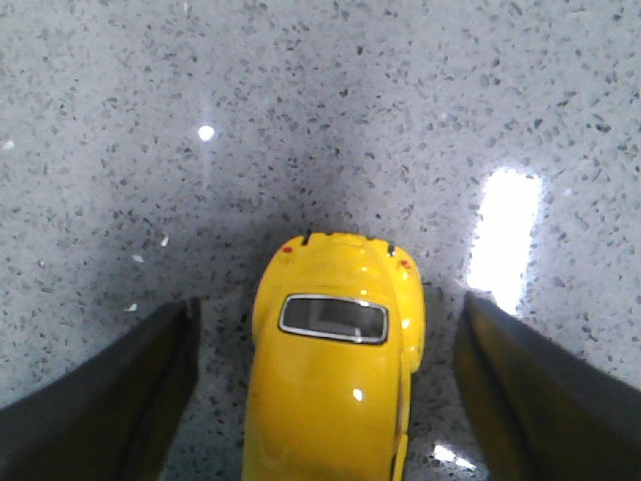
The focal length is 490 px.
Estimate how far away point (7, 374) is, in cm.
16.3
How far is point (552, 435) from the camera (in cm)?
7.5
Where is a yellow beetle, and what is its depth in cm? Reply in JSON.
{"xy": [339, 320], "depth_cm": 11.7}
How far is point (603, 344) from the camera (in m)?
0.140
